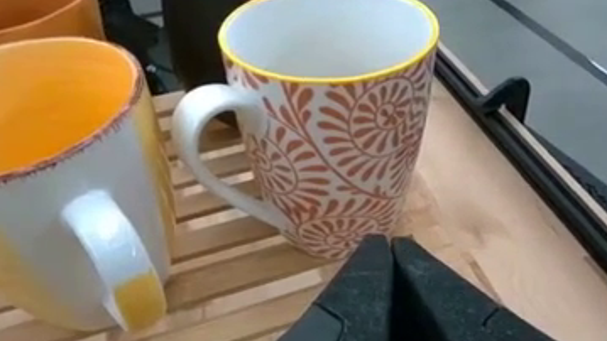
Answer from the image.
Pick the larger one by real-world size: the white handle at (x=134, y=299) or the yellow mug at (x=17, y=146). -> The yellow mug.
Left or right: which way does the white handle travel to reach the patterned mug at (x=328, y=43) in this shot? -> Right.
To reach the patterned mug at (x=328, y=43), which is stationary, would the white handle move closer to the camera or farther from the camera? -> Farther.
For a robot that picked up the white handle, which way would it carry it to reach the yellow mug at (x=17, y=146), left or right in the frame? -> Left.
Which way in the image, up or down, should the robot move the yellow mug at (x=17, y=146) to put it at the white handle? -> Down.
